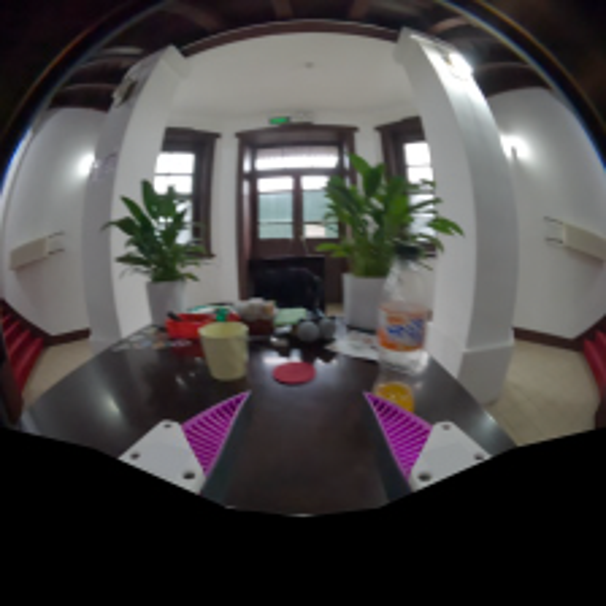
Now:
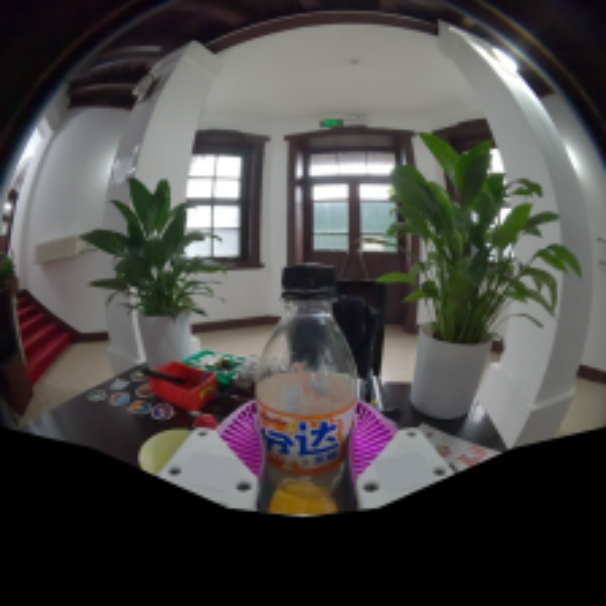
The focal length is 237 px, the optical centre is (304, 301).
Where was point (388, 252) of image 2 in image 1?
[329, 238]
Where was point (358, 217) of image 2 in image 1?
[301, 207]
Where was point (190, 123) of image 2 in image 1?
[160, 123]
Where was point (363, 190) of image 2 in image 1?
[306, 182]
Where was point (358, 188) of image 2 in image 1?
[301, 180]
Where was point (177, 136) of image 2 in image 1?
[149, 139]
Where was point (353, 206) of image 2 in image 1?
[297, 197]
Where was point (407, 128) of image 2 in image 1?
[350, 124]
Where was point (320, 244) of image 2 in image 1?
[266, 233]
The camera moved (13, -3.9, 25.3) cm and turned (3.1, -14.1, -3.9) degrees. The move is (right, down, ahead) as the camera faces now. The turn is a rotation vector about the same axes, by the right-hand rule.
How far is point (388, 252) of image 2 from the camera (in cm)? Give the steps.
Match in image 1: (329, 238)
Lens distortion: small
Corrected for the turn = (329, 238) rotated by (-3.1, 14.1, 3.9) degrees = (394, 252)
Parallax in x = 394 - 388 = 6 px, too small to triangulate
Estimated depth ≈ 314.2 cm
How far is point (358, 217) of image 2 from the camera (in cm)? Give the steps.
Match in image 1: (301, 207)
Lens distortion: small
Corrected for the turn = (301, 207) rotated by (-3.1, 14.1, 3.9) degrees = (366, 221)
Parallax in x = 366 - 358 = 8 px, too small to triangulate
Estimated depth ≈ 314.4 cm
